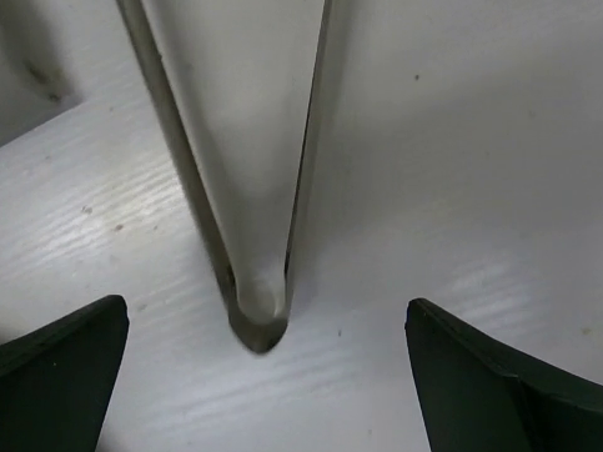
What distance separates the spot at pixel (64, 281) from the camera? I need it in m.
around 0.193 m
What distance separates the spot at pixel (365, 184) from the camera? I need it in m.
around 0.178 m
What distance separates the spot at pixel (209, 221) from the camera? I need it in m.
around 0.184 m
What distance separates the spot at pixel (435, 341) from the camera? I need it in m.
around 0.121 m
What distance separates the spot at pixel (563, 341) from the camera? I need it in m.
around 0.187 m
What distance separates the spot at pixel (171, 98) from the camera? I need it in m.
around 0.175 m
